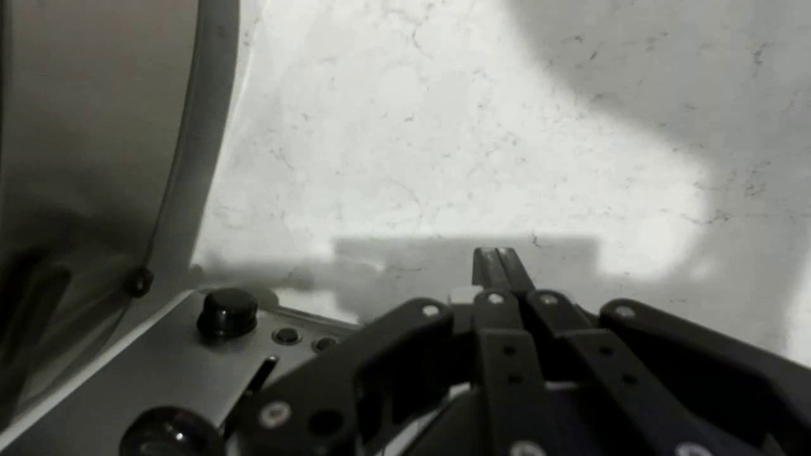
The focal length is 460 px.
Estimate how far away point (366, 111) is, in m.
0.254
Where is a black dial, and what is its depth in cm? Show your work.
Position in the image: (227, 311)
Edges: (198, 316), (257, 311)
Span in pixels = sqrt((257 - 198)**2 + (316 - 311)**2) = 59 px
Actual span ~ 2.9 cm
Distance from the camera = focal length * actual span / span in pixels = 460 * 2.9 / 59 = 22.6 cm
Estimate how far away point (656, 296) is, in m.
0.270
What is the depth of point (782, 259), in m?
0.255
